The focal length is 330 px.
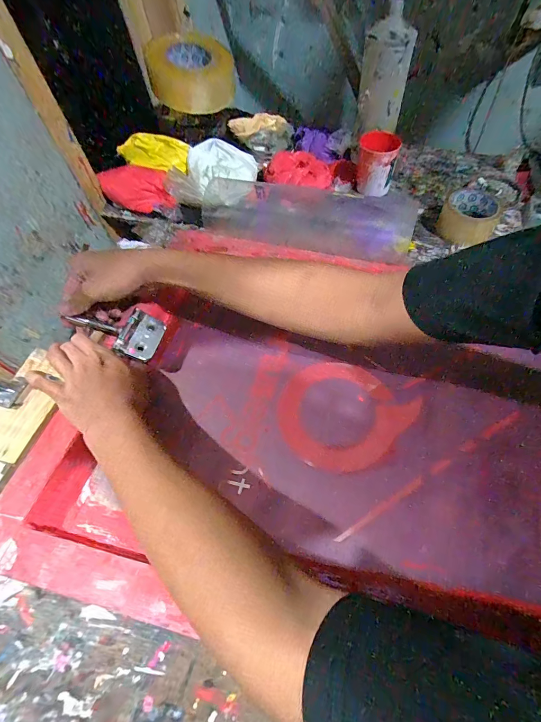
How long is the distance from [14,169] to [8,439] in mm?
388

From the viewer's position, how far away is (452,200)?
548mm

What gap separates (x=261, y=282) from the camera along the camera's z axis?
0.35 metres

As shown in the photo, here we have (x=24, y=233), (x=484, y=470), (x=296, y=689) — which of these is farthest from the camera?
(x=24, y=233)

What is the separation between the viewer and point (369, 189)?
2.072 ft

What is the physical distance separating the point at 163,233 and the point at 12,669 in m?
0.59

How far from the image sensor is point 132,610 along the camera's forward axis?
28.6 centimetres

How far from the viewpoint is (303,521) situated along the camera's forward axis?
0.33 m

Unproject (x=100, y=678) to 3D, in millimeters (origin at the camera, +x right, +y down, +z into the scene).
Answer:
(-140, 271, 290)

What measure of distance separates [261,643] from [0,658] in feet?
0.94

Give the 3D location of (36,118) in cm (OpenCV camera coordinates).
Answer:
(-33.4, -35.4, 53.1)

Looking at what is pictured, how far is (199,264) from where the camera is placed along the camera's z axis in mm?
374

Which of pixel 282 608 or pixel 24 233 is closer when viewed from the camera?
pixel 282 608

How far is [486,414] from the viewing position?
1.138 ft

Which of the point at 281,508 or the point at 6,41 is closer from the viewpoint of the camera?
the point at 281,508

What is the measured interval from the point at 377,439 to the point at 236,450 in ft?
0.54

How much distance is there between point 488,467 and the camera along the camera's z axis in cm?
33.5

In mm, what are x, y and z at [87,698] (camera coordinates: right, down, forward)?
(-148, 282, 285)

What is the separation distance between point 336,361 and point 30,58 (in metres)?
0.60

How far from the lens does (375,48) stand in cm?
54.0

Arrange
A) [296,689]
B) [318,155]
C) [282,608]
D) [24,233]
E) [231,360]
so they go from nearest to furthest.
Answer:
1. [296,689]
2. [282,608]
3. [231,360]
4. [24,233]
5. [318,155]

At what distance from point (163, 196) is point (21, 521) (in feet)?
1.74

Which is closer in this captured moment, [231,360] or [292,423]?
[292,423]
